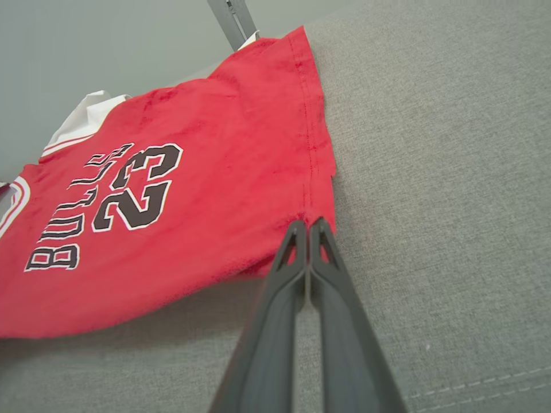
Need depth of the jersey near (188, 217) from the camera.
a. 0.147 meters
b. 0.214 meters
b.
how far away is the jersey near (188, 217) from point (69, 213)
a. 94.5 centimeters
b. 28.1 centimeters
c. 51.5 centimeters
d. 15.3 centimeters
d.
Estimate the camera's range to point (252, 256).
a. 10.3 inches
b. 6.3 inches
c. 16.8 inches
b.
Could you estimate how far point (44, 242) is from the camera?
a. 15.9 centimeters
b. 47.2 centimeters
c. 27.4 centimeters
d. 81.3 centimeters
c.
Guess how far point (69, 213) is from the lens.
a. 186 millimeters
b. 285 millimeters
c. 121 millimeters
b.
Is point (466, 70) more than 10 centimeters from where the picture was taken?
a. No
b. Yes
b.
